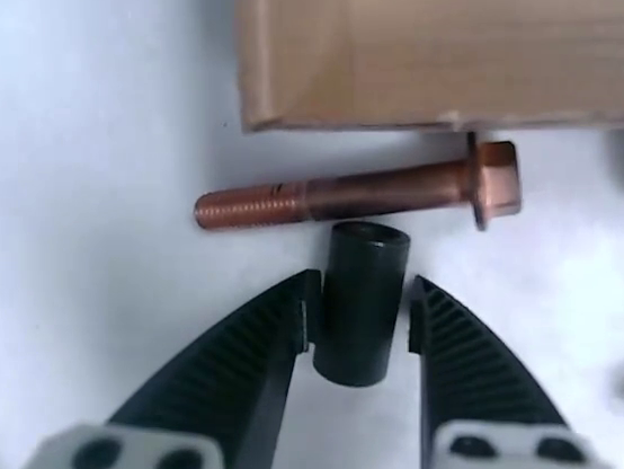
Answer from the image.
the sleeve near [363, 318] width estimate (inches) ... 0.7
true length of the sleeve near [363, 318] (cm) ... 3.9
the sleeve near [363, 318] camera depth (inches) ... 4.5
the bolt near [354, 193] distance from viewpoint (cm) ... 10.8
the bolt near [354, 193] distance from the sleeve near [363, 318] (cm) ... 2.8
